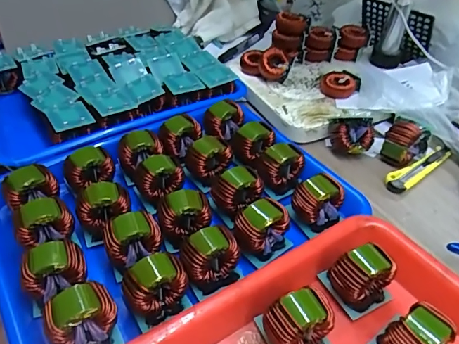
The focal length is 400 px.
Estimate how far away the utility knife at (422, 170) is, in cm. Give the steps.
Edge pixels: (386, 188), (451, 153)
Physical size across the view: about 8.6 cm
Size in pixels = sqrt((451 - 386)^2 + (188 - 153)^2) = 74 px
Depth = focal length * physical size / size in pixels = 400 * 8.6 / 74 = 46.5 cm
